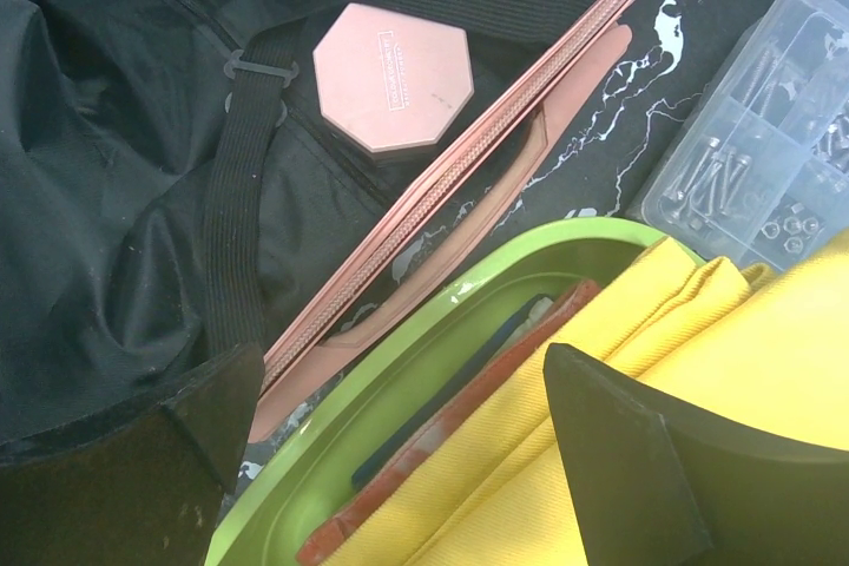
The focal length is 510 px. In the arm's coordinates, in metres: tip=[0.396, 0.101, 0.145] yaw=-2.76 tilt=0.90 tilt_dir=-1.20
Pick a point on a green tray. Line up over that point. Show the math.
Green tray: at (576, 248)
Where the gripper would land: (401, 342)
Gap right in the picture: about 0.072 m
Gap up in the picture: about 0.037 m
Picture right, in the arm's axes = (cos(yaw), sin(yaw)) = (cos(-2.76), sin(-2.76)) = (-0.928, -0.372)
Picture up, in the arm's axes = (-sin(yaw), cos(yaw)) = (0.372, -0.928)
Move = gap right * picture right + gap up * picture up = 0.072 * (-0.928, -0.372) + 0.037 * (0.372, -0.928) = (-0.053, -0.061) m
Target = tip + move = (0.396, 0.101) + (-0.053, -0.061) = (0.343, 0.040) m
Length of the move = sqrt((-0.053)^2 + (-0.061)^2) = 0.081 m
Lined up before the move (within 0.02 m)? 0.081 >= 0.02, so no
